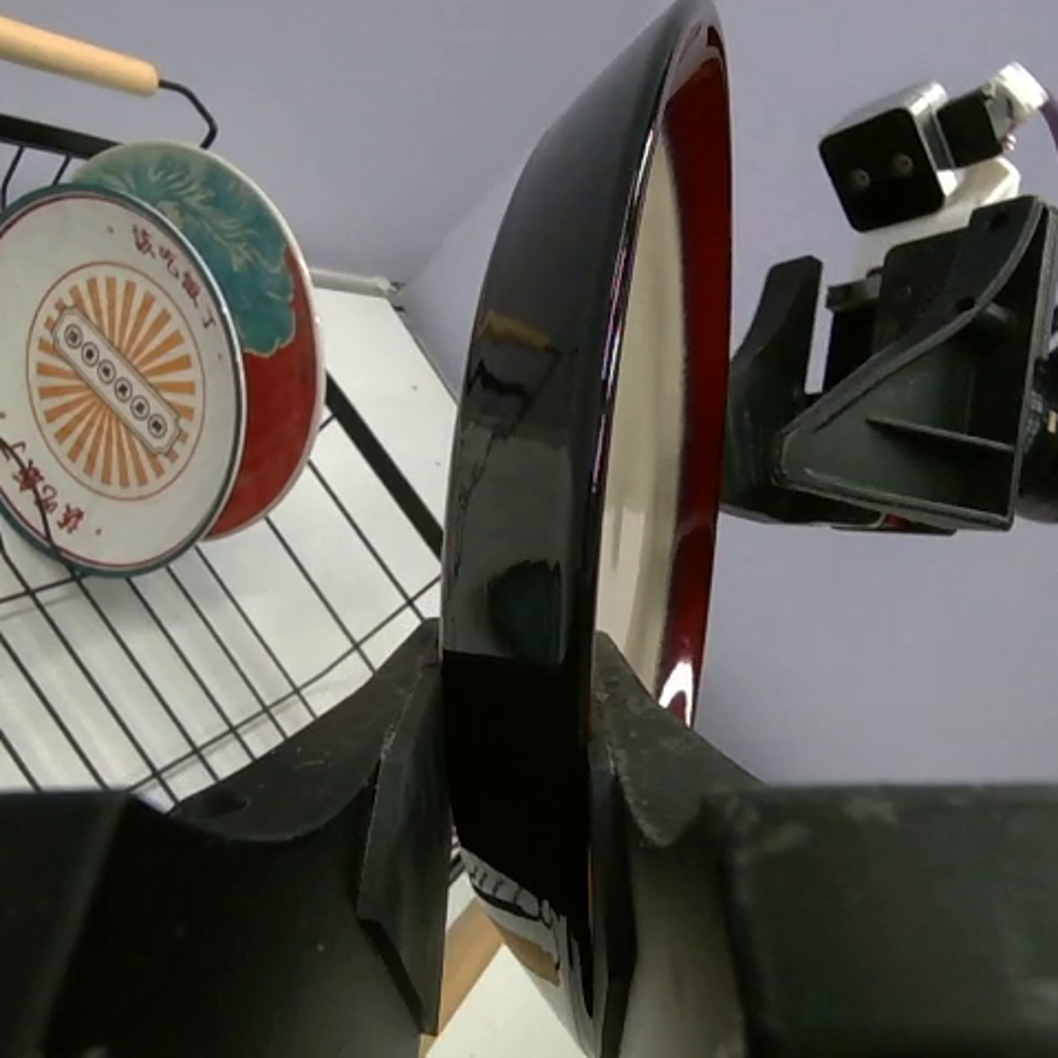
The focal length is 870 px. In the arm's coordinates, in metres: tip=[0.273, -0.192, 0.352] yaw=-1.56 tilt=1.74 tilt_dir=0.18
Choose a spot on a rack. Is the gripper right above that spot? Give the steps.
Rack: at (3, 671)
Spot straight below the gripper: left of the image
Gap right in the image ≈ -0.061 m, after correcting for the viewing angle (in raw pixels, the point is right of the landing spot)
Gap up in the image ≈ 0.189 m
Image right, in the arm's axes = (cos(yaw), sin(yaw)) = (cos(-1.56), sin(-1.56)) = (0.011, -1.000)
Image up, in the arm's axes = (-sin(yaw), cos(yaw)) = (1.000, 0.011)
Move = gap right · image right + gap up · image up = -0.061 · (0.011, -1.000) + 0.189 · (1.000, 0.011) = (0.188, 0.063) m
Goal = tip + move = (0.273, -0.192) + (0.188, 0.063) = (0.461, -0.129) m
Length of the move = √(0.188² + 0.063²) = 0.198 m
Lined up (within 0.02 m)? 0.198 ≥ 0.02, so no
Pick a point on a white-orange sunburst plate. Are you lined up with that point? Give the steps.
White-orange sunburst plate: at (95, 347)
Spot straight below the gripper: left of the image
Gap right in the image ≈ -0.115 m, after correcting for the viewing angle (in raw pixels, the point is right of the landing spot)
Gap up in the image ≈ 0.310 m
Image right, in the arm's axes = (cos(yaw), sin(yaw)) = (cos(-1.56), sin(-1.56)) = (0.011, -1.000)
Image up, in the arm's axes = (-sin(yaw), cos(yaw)) = (1.000, 0.011)
Move = gap right · image right + gap up · image up = -0.115 · (0.011, -1.000) + 0.310 · (1.000, 0.011) = (0.309, 0.118) m
Goal = tip + move = (0.273, -0.192) + (0.309, 0.118) = (0.582, -0.074) m
Length of the move = √(0.309² + 0.118²) = 0.331 m
Lined up (within 0.02 m)? 0.331 ≥ 0.02, so no
